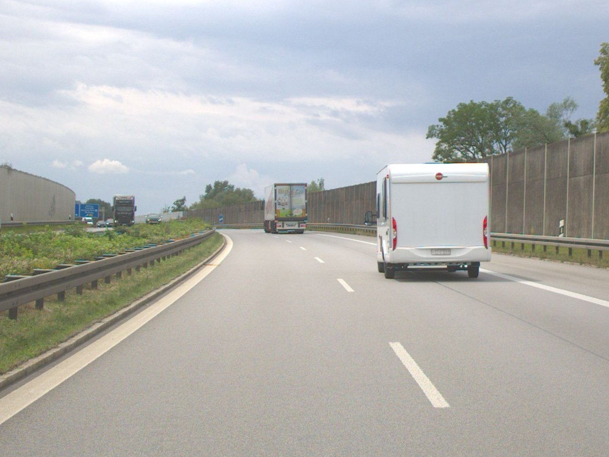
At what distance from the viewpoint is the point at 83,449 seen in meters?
10.1

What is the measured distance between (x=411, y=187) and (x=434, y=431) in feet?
74.3

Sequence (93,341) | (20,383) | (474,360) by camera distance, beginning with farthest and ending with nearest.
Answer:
1. (93,341)
2. (474,360)
3. (20,383)

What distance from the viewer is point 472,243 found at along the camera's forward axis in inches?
1311

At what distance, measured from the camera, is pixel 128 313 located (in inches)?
887

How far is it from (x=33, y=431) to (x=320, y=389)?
3265 millimetres

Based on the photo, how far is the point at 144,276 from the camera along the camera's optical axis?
31136 millimetres

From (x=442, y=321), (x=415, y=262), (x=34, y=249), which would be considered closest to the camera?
(x=442, y=321)

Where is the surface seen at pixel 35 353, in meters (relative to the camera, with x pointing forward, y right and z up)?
(15.45, -2.69, -1.24)

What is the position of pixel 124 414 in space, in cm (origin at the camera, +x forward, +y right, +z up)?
(1186, -138, -142)

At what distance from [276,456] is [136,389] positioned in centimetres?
401

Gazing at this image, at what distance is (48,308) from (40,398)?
8113mm

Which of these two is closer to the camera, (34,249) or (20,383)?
(20,383)

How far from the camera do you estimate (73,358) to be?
16456 millimetres

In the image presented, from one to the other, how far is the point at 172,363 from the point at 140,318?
6.82 m

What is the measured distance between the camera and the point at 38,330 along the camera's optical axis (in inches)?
712

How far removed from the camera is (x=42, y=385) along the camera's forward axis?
13.8 meters

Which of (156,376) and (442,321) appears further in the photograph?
(442,321)

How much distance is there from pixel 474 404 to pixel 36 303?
22.5 feet

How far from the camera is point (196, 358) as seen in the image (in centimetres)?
1644

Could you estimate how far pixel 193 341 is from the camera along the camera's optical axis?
18622 millimetres

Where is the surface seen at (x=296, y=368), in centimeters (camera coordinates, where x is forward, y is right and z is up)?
(1527, -8, -137)

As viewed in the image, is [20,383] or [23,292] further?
[23,292]
